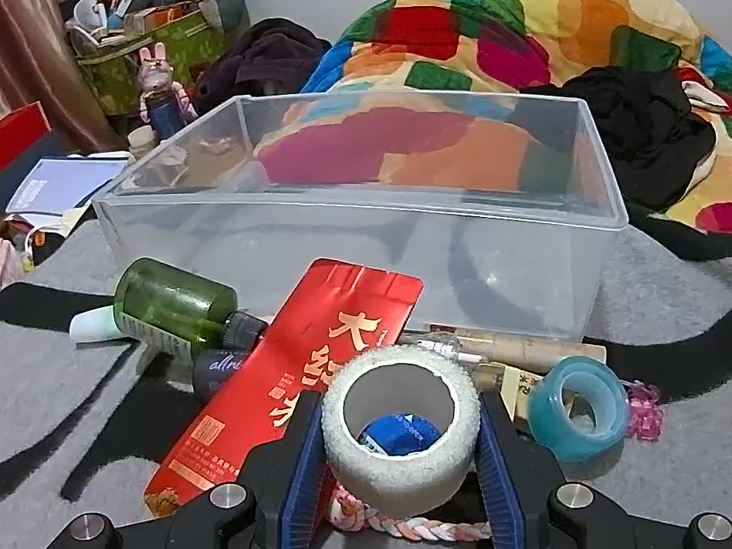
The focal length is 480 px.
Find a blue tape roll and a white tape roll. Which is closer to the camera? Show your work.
Blue tape roll: at (582, 377), depth ≈ 17.5 cm
White tape roll: at (385, 381), depth ≈ 12.0 cm
Depths: 12.0 < 17.5
Closer: white tape roll
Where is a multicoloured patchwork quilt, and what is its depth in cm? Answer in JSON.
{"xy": [496, 32], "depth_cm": 75.4}
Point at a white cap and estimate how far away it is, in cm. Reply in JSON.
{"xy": [89, 328], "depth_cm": 23.4}
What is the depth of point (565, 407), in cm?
17.9
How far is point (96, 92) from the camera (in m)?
1.577
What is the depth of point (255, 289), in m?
0.232
